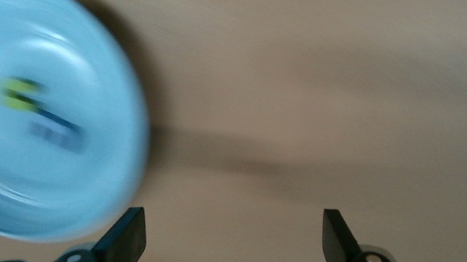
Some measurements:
| the blue plate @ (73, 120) side relative to gripper (left/right) | left |
| forward gap from fingertips along the gripper's pointing direction to the blue plate | 70 mm |
